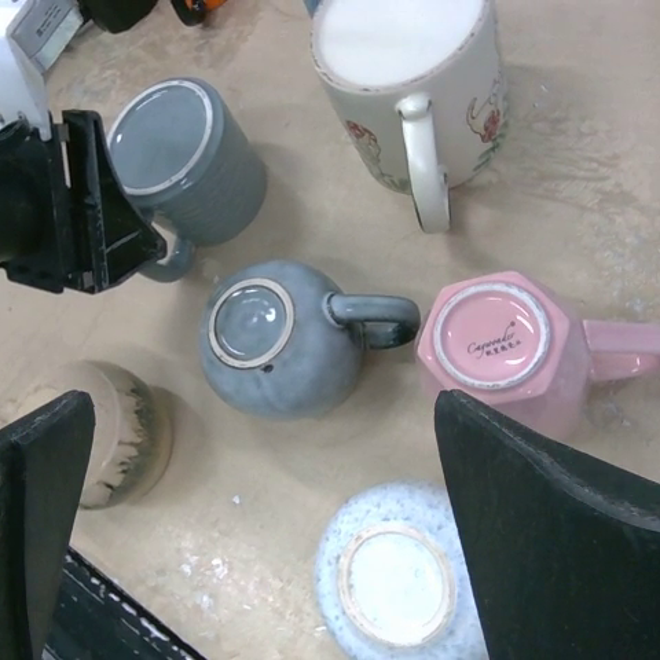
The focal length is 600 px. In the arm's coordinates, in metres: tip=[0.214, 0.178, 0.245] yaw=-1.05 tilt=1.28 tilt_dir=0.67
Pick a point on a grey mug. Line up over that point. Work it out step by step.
Grey mug: pixel (187, 164)
Spot straight below the gripper: (417, 477)
Gap right in the image: about -0.127 m
Gap up in the image: about 0.203 m
Image right, in the arm's axes = (cos(yaw), sin(yaw)) = (cos(-1.05), sin(-1.05)) = (0.498, -0.867)
Image up, in the arm's axes = (-sin(yaw), cos(yaw)) = (0.867, 0.498)
Move = gap right * image right + gap up * image up = -0.127 * (0.498, -0.867) + 0.203 * (0.867, 0.498) = (0.113, 0.211) m
New position = tip + move = (0.214, 0.178) + (0.113, 0.211) = (0.327, 0.389) m
Distance to move = sqrt(0.113^2 + 0.211^2) = 0.239 m
Lined up to begin with (within 0.02 m)? 0.239 >= 0.02, so no
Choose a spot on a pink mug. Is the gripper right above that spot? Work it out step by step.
Pink mug: pixel (508, 347)
Spot straight below the gripper: (417, 477)
Gap right in the image: about 0.051 m
Gap up in the image: about 0.045 m
Image right, in the arm's axes = (cos(yaw), sin(yaw)) = (cos(-1.05), sin(-1.05)) = (0.498, -0.867)
Image up, in the arm's axes = (-sin(yaw), cos(yaw)) = (0.867, 0.498)
Move = gap right * image right + gap up * image up = 0.051 * (0.498, -0.867) + 0.045 * (0.867, 0.498) = (0.064, -0.022) m
New position = tip + move = (0.214, 0.178) + (0.064, -0.022) = (0.278, 0.156) m
Distance to move = sqrt(0.064^2 + (-0.022)^2) = 0.068 m
Lined up (within 0.02 m)? 0.068 >= 0.02, so no
